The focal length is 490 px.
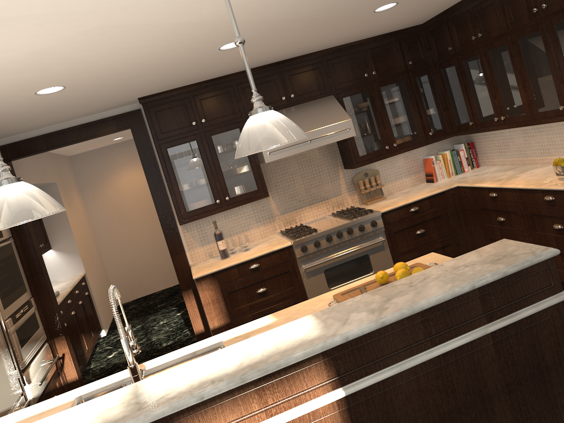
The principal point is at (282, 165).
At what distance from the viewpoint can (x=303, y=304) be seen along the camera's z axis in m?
2.74

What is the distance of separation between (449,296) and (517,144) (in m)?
3.48

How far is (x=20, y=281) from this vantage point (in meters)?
4.21

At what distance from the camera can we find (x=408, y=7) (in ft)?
13.4

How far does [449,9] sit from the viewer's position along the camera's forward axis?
469 centimetres

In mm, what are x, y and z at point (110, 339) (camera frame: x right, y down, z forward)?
(-2221, 2260, 6316)

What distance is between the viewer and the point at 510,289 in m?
1.94

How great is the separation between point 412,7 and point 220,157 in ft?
7.22

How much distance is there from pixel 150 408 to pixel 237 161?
3212 millimetres

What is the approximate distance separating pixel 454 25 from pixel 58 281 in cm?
568

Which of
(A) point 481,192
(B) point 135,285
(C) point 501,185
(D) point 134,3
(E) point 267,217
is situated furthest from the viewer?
(B) point 135,285

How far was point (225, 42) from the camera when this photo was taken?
3.38 m

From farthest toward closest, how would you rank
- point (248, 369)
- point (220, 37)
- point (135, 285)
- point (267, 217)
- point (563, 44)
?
point (135, 285) > point (267, 217) > point (563, 44) > point (220, 37) > point (248, 369)

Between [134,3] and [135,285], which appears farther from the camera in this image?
[135,285]

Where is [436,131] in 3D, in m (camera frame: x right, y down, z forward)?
(1.66, -0.36, 5.22)

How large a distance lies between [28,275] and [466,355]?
157 inches

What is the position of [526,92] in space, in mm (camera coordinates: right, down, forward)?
(2052, -614, 4076)

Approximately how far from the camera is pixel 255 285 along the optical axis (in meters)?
4.43

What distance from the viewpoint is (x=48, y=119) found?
4257 millimetres

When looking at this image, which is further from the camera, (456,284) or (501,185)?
(501,185)

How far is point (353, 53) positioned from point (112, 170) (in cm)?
487

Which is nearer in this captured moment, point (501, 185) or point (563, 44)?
point (563, 44)

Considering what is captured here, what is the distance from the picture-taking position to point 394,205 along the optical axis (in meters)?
4.74
